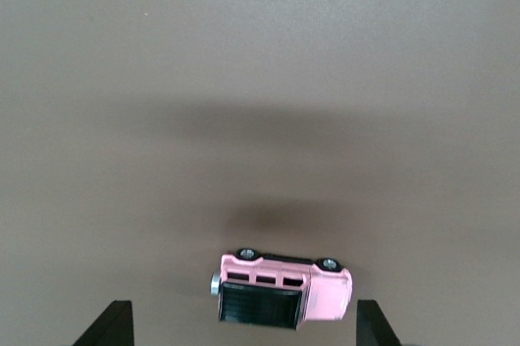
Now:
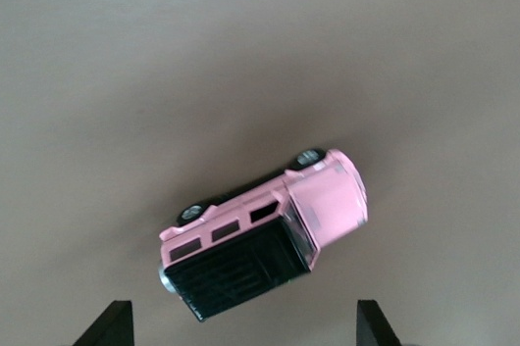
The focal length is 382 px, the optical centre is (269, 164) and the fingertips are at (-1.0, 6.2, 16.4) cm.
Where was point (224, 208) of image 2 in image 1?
[268, 264]
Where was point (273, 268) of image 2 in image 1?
[279, 315]
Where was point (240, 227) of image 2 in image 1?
[275, 283]
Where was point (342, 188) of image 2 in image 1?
[339, 295]
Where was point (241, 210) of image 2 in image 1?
[279, 272]
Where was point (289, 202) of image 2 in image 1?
[308, 285]
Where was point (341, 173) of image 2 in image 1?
[343, 286]
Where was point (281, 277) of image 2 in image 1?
[279, 323]
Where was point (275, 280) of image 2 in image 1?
[275, 322]
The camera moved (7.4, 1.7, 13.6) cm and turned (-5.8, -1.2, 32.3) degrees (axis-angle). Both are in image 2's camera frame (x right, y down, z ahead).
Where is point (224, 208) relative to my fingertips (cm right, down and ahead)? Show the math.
Same point in image 1: (268, 264)
Lens distortion: small
Without the rotation = (268, 264) rotated by (5.8, 1.2, -32.3) degrees = (318, 209)
Parallax in x = 318 - 224 = 94 px
Pixels from centre = 318 - 269 = 49 px
Depth = (focal length * move right - pixels from centre * move ahead) / parallax = (382 * 7.4 - 49 * 13.6) / 94 = (2826.8 - 666.4) / 94 = 2160.4 / 94 = 23.0 cm
Right of the camera = (x - centre x) * depth / focal length = (224 - 269) * 23.0 / 382 = -2.7 cm
Down from the camera = (y - centre y) * depth / focal length = (208 - 164) * 23.0 / 382 = 2.6 cm
Offset = (right, down, depth) - fingertips = (-2.7, 2.6, 23.0) - (-1.0, 6.2, 16.4) = (-1.7, -3.6, 6.6) cm
Between the fingers? no
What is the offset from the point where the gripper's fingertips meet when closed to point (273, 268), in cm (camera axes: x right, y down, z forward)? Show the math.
Same point in image 1: (279, 315)
Lens distortion: small
Without the rotation = (279, 315) rotated by (5.8, 1.2, -32.3) degrees = (353, 244)
Parallax in x = 353 - 273 = 80 px
Pixels from centre = 353 - 269 = 84 px
Depth = (focal length * move right - pixels from centre * move ahead) / parallax = (382 * 7.4 - 84 * 13.6) / 80 = (2826.8 - 1142.4) / 80 = 1684.4 / 80 = 21.1 cm
Right of the camera = (x - centre x) * depth / focal length = (273 - 269) * 21.1 / 382 = 0.2 cm
Down from the camera = (y - centre y) * depth / focal length = (268 - 164) * 21.1 / 382 = 5.7 cm
Offset = (right, down, depth) - fingertips = (0.2, 5.7, 21.1) - (-1.0, 6.2, 16.4) = (1.2, -0.5, 4.7) cm
Between the fingers? no
